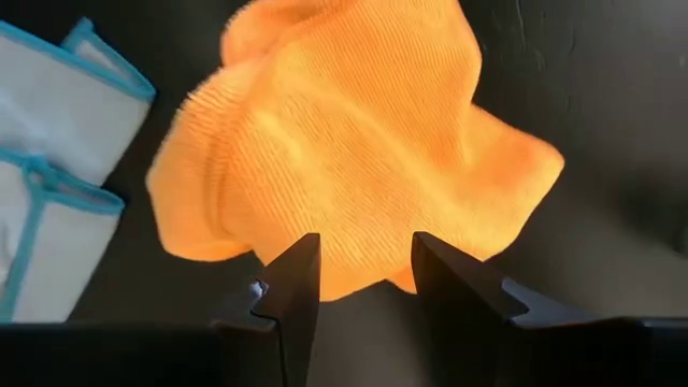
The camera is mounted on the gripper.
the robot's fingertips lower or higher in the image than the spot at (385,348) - Higher.
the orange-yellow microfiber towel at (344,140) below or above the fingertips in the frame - Above.
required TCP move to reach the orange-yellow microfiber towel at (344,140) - Left 9 millimetres, up 21 millimetres and forward 66 millimetres.
